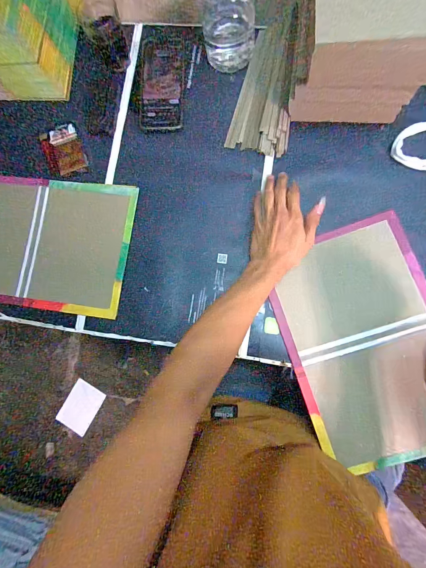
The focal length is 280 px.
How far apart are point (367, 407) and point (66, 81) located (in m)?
0.789

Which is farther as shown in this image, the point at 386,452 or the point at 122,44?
the point at 122,44

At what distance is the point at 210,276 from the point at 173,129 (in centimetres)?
28.1

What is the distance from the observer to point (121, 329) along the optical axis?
470 millimetres

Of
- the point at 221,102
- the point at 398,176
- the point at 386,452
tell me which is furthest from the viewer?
the point at 221,102

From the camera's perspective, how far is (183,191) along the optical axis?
0.509 meters

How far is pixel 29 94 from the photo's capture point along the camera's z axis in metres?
0.541

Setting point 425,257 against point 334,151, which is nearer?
point 425,257

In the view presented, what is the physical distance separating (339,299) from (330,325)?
4.5cm

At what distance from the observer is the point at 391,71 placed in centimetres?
42.2

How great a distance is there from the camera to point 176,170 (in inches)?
20.16

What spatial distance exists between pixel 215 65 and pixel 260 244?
0.357m

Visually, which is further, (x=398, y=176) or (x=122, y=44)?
(x=122, y=44)

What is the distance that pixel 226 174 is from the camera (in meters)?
0.504

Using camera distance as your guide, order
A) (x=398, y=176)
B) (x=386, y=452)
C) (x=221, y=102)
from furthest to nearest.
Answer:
(x=221, y=102), (x=398, y=176), (x=386, y=452)

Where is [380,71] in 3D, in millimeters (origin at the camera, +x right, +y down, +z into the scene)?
(257, -326, 431)

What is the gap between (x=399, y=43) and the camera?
405mm

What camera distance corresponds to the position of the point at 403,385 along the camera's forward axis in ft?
1.392

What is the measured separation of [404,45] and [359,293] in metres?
0.363

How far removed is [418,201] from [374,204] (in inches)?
2.55

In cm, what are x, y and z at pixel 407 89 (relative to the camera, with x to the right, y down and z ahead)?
(28.9, -28.9, 41.8)

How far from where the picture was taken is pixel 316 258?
47.0 centimetres

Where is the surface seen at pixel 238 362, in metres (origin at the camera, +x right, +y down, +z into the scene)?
(0.040, 0.125, 0.449)
